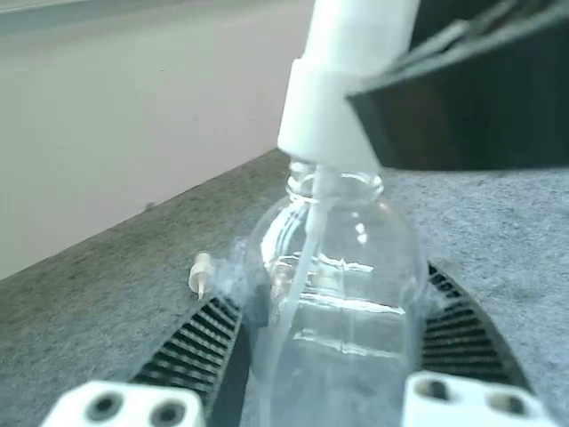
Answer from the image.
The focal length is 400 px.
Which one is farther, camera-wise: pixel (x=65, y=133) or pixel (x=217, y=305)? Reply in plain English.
Pixel (x=65, y=133) is farther.
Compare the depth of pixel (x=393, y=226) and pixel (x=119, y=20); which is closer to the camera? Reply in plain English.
It looks like pixel (x=393, y=226) is nearer.
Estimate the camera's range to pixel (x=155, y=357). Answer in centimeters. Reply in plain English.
It's 9.1 cm away.
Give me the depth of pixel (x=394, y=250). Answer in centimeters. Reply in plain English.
Close to 10.3 cm.
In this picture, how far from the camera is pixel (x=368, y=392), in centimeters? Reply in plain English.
About 10.2 cm.
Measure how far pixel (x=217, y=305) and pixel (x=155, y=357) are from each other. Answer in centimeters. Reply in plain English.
2.3 cm
